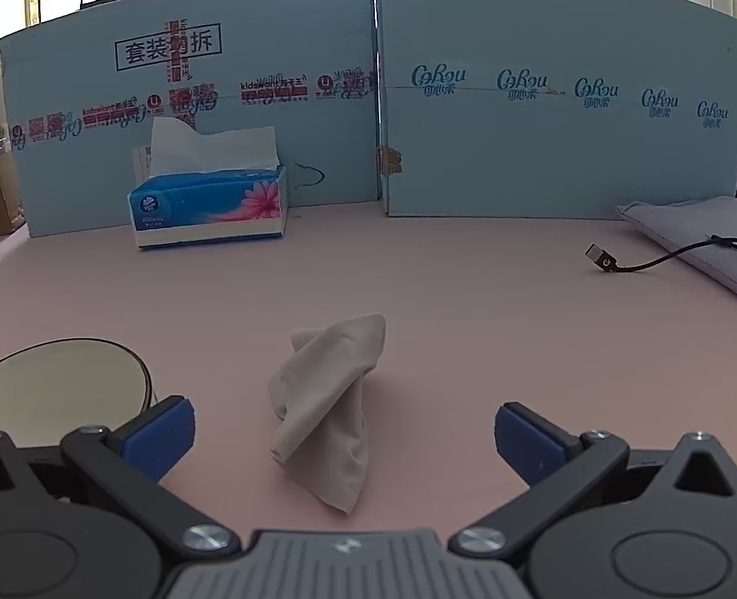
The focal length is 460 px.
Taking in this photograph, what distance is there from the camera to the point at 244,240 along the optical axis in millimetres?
528

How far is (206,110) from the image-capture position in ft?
1.810

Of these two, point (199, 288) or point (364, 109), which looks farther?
point (364, 109)

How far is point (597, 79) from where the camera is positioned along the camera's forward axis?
500 mm

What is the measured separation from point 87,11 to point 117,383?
0.547 metres

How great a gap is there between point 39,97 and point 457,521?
2.291 ft

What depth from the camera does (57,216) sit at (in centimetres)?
57.4

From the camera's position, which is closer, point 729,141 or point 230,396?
point 230,396

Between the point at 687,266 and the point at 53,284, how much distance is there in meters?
0.726

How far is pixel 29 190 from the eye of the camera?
0.545 metres

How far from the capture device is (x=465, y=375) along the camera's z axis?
0.309 meters

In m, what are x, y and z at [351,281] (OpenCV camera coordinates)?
(-0.015, -0.017, 0.434)

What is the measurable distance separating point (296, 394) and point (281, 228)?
312 mm

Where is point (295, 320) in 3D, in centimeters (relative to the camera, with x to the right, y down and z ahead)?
(-5.8, 1.7, 37.4)

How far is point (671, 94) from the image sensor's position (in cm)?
50.7

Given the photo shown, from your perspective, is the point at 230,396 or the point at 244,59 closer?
the point at 230,396

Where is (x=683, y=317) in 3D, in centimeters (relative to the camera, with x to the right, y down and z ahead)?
(29.2, 1.9, 35.9)

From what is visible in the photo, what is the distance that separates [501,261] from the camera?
467 mm

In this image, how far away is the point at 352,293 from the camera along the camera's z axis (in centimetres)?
41.4

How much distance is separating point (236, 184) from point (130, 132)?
0.213 metres

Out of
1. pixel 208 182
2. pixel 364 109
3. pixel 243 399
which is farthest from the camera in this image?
pixel 364 109

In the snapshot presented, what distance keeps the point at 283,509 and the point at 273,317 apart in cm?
19.0

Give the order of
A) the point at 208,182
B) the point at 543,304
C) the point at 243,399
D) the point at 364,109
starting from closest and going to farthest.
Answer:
the point at 243,399, the point at 543,304, the point at 208,182, the point at 364,109
